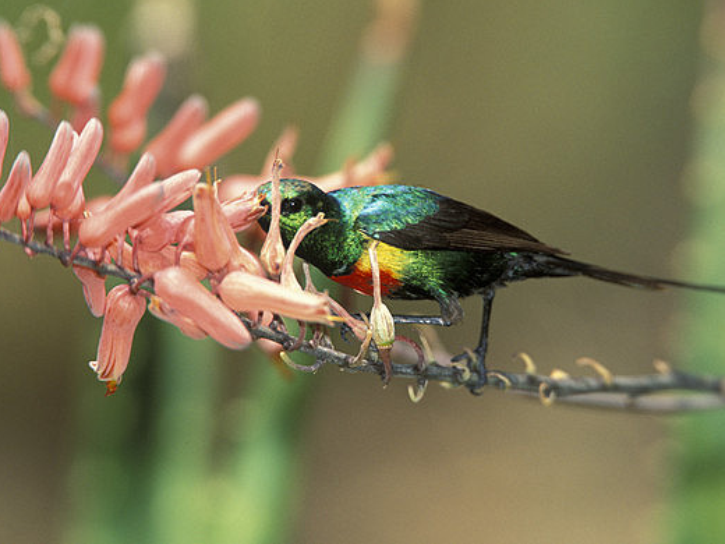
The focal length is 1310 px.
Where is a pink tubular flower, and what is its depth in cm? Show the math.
Position in the image: (135, 208)
Edge pixels: (78, 240), (198, 175)
Span in the image = √((198 − 78)² + (240 − 175)²) = 136 px
Real span ≈ 3.2 cm
Depth = focal length × real span / span in the image = 1310 × 3.2 / 136 = 30.8 cm
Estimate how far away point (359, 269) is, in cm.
30.8
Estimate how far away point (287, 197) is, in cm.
29.4
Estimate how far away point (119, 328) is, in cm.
31.7
